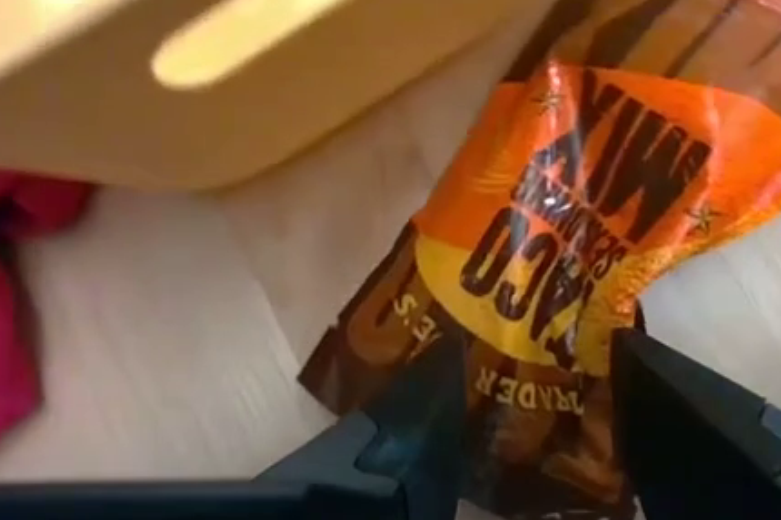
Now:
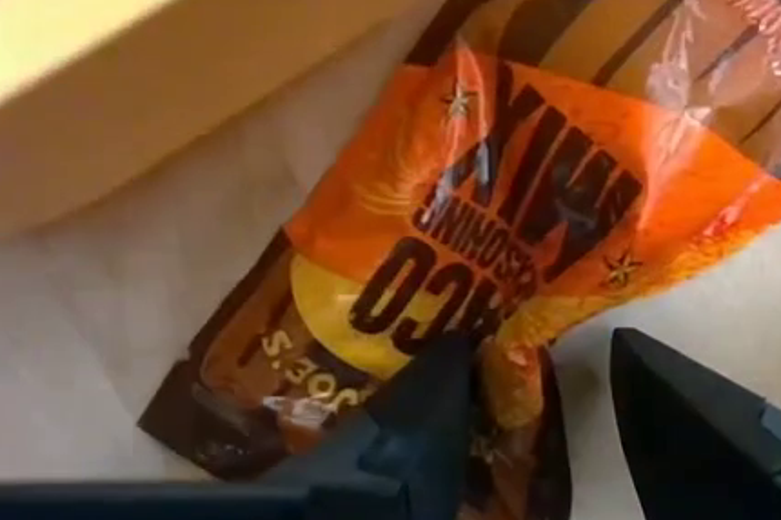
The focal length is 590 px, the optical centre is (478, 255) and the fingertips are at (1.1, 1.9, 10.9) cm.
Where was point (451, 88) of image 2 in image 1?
[542, 93]
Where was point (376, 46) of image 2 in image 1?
[486, 54]
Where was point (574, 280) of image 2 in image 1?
[663, 232]
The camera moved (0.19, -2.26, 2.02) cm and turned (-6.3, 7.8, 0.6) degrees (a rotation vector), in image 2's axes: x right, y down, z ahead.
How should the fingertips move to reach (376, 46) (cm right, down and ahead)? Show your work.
Same point in image 1: (486, 54)
Lens distortion: small
Corrected for the turn = (486, 54) rotated by (6.3, -7.8, -0.6) degrees = (401, -23)
Parallax in y = -23 - 46 = -69 px
Pixels from centre = -23 - 255 = -278 px
Depth = (focal length * move down - pixels from centre * move ahead) / parallax = (590 * (-2.26) - (-278) * 2.02) / (-69) = (-1333.4 - (-561.56)) / (-69) = -771.84 / (-69) = 11.2 cm
Right of the camera = (x - centre x) * depth / focal length = (376 - 478) * 11.2 / 590 = -1.9 cm
Down from the camera = (y - centre y) * depth / focal length = (46 - 255) * 11.2 / 590 = -4.0 cm
Offset = (right, down, depth) - fingertips = (-1.9, -4.0, 11.2) - (1.1, 1.9, 10.9) = (-3.0, -5.9, 0.3) cm
Would closing now pinch that exact spot? no
